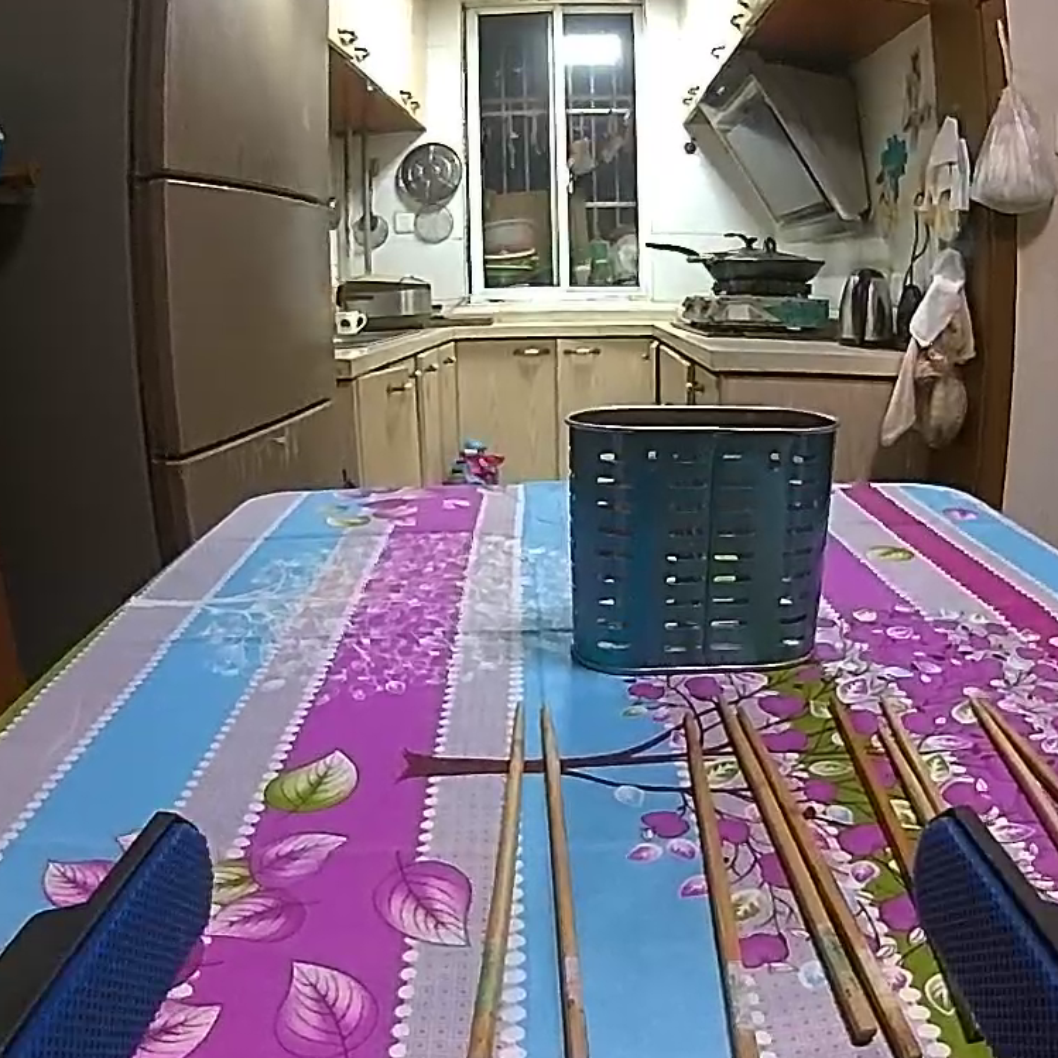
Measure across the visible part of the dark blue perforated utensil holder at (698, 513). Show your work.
True size ≈ 14.4 cm
Edge pixels: (571, 539), (825, 539)
Size in the image = 825 - 571 = 254 px
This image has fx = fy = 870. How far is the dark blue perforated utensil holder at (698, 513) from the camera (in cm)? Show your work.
Depth = focal length * true size / size in the image = 870 * 14.4 / 254 = 49.3 cm
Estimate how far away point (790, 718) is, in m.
0.439
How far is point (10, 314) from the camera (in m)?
0.950
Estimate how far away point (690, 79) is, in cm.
300.4
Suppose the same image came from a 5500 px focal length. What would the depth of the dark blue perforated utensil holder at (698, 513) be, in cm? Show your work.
Depth = focal length * true size / size in the image = 5500 * 14.4 / 254 = 311.8 cm
